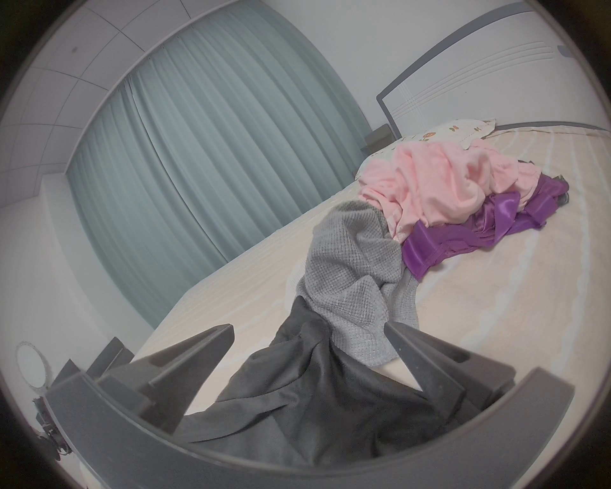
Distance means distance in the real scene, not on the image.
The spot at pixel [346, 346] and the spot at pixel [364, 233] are 4.2 inches apart.
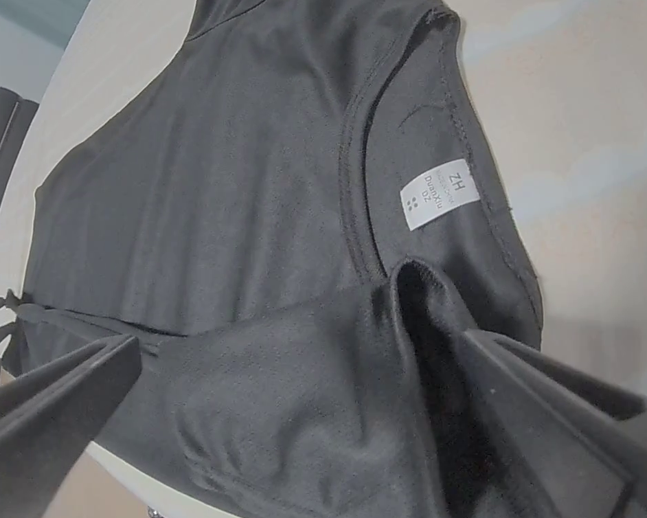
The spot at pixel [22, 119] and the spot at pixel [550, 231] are 104.6 inches apart.
